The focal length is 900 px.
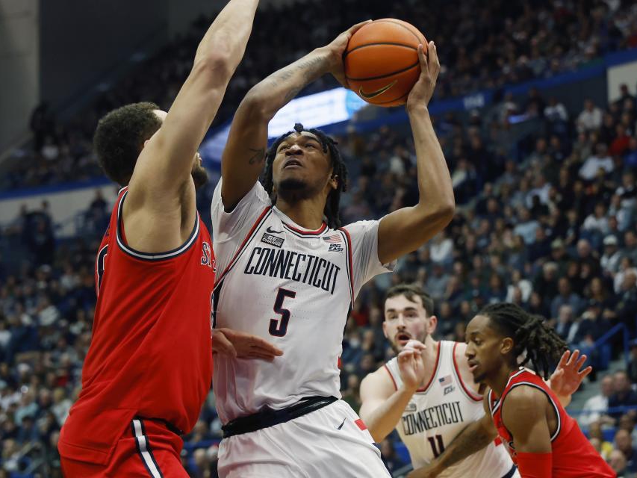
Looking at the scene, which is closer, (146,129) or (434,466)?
(146,129)

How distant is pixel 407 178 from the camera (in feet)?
56.1

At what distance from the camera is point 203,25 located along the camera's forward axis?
2812 cm

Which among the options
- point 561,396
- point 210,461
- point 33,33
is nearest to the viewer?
point 561,396

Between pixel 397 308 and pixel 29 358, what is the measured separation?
14234 millimetres

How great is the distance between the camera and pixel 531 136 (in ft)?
54.0

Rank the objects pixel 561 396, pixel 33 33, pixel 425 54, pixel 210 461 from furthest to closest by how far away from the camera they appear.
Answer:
pixel 33 33
pixel 210 461
pixel 561 396
pixel 425 54

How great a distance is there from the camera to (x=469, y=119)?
1877 cm

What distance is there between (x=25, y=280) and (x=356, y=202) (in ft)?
28.6

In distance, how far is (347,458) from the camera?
346 centimetres

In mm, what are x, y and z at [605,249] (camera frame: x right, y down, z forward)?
(3804, 134, 11950)

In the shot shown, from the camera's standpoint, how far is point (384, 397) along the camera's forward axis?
213 inches

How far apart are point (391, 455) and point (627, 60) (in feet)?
32.2

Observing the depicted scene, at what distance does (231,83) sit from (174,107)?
2268 centimetres

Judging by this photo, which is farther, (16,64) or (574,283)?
(16,64)

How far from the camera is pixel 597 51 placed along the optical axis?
17.2m

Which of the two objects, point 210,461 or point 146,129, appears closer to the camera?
point 146,129

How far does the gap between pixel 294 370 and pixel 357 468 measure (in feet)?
1.47

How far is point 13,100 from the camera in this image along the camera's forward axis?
89.7ft

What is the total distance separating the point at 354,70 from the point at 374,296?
10225 mm

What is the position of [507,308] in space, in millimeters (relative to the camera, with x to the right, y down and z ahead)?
(1013, 375, 4833)

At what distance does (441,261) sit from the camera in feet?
47.9

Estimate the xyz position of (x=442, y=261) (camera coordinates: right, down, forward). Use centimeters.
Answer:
(201, 36, 1460)
